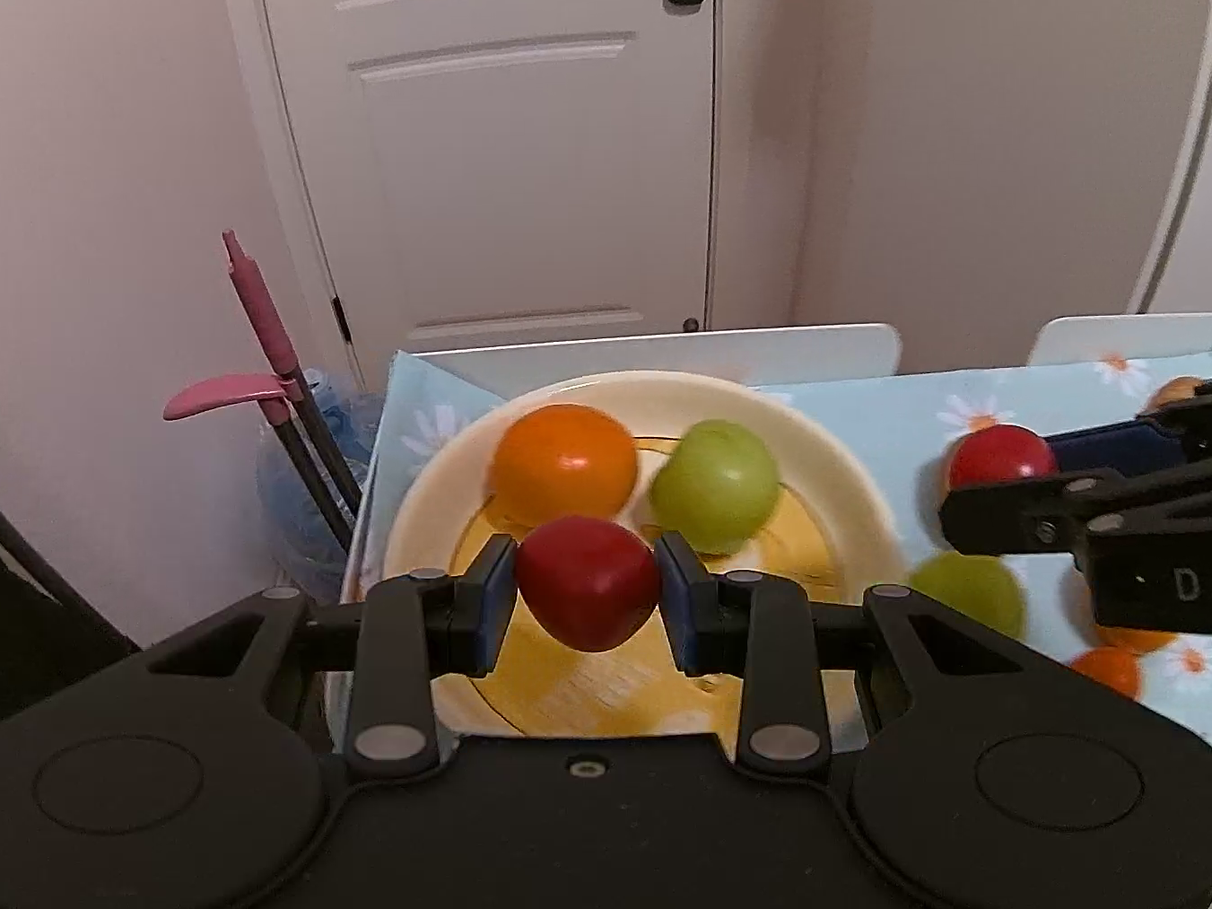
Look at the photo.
- where is the larger red fruit at (588, 581) relative to the green fruit at (719, 487) in camera left/right, up/down, forward/back terms?
(A) left by 4.9 centimeters, then down by 0.4 centimeters, then back by 11.3 centimeters
(B) right by 4.9 centimeters, then down by 0.4 centimeters, then back by 11.3 centimeters
- A
- Robot gripper fingers open to 7 centimeters: is the larger red fruit at (588, 581) too wide to fit between them?
(A) Yes
(B) No
- B
